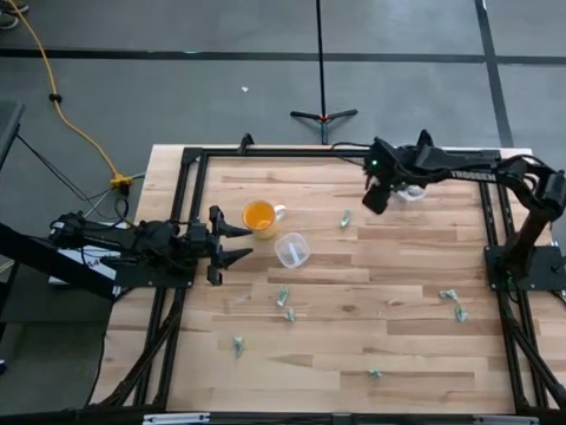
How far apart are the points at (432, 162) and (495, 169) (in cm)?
12.7
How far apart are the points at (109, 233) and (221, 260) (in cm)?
28.1
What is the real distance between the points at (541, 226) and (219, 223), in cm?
69.9
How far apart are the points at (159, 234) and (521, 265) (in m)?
0.84
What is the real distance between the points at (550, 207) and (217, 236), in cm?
69.9
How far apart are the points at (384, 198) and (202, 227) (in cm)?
45.1
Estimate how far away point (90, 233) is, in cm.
86.7
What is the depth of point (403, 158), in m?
0.83
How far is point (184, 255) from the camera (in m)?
0.85
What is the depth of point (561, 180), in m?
0.70
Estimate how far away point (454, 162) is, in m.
0.77
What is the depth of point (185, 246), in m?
0.84
